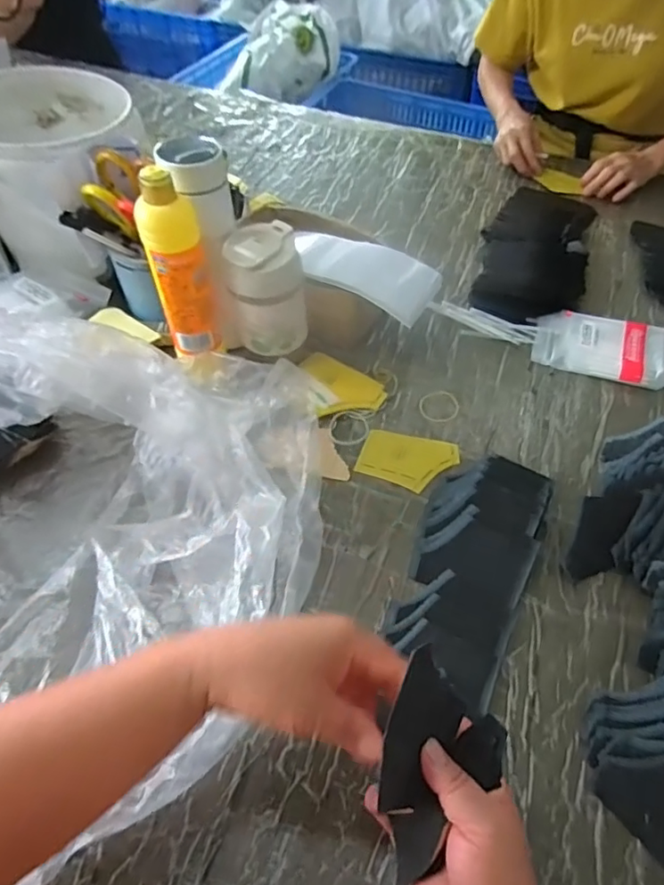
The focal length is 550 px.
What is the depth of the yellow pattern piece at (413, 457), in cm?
61.4
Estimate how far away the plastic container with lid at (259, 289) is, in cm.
63.2
